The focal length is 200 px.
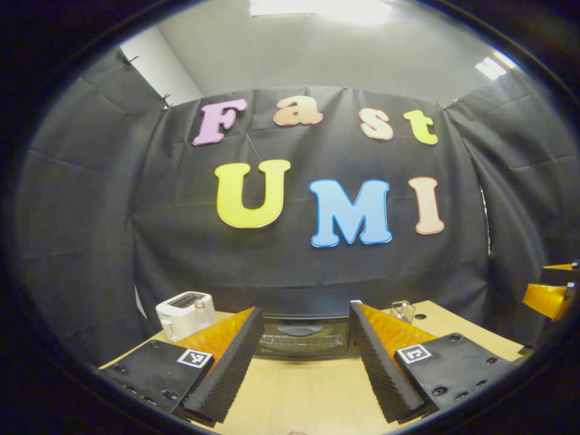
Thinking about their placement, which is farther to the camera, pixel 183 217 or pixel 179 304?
pixel 183 217

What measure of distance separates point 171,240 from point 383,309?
3.432 ft

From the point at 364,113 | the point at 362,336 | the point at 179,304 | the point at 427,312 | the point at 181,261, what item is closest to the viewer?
the point at 362,336

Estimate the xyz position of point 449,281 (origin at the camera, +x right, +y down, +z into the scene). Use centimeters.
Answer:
(81.0, 37.1, 68.1)

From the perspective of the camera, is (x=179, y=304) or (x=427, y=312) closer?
(x=179, y=304)

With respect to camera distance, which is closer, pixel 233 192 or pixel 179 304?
pixel 179 304

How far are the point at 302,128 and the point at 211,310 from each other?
1.03 meters

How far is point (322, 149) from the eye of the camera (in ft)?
2.88

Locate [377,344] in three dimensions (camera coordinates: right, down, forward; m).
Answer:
(0.045, 0.076, 0.073)

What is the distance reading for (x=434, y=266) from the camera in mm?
709

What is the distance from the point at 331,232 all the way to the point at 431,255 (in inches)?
20.34

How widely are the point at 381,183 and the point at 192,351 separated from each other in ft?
3.04

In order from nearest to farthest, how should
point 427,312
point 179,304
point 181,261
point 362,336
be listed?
point 362,336, point 179,304, point 427,312, point 181,261

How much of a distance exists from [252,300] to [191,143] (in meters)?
0.99

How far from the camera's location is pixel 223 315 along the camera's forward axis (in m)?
0.72

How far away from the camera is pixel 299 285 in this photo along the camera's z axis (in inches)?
29.52

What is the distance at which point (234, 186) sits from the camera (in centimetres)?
84.5

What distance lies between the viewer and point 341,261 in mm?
755

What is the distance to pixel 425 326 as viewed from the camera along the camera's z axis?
0.47m

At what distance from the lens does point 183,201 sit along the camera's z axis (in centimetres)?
84.1

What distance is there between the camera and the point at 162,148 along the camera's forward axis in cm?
92.2

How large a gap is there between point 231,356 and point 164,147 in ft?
4.15

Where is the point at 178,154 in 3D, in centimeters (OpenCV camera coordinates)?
(-63.5, -40.2, 91.3)
